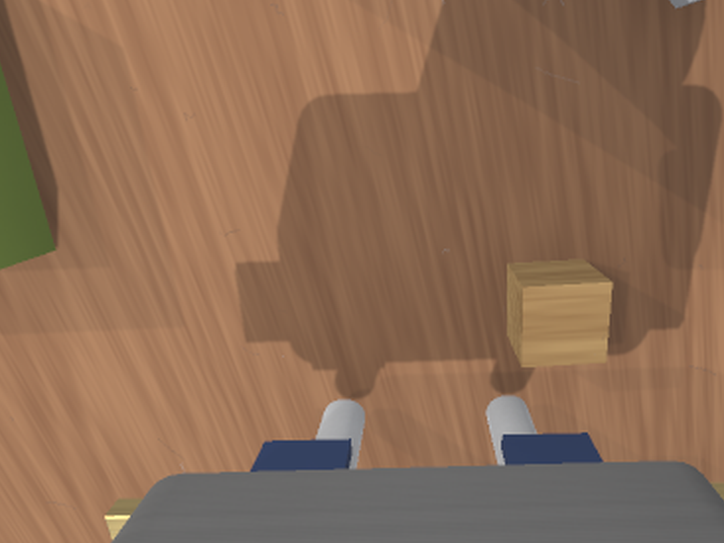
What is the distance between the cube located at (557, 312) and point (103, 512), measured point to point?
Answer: Measured point to point, the cube located at (557, 312) and point (103, 512) are 176 mm apart.
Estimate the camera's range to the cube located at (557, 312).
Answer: The cube located at (557, 312) lies at roughly 124 mm from the camera.
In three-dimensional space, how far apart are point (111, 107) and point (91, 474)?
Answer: The vector from point (111, 107) to point (91, 474) has a length of 124 mm.
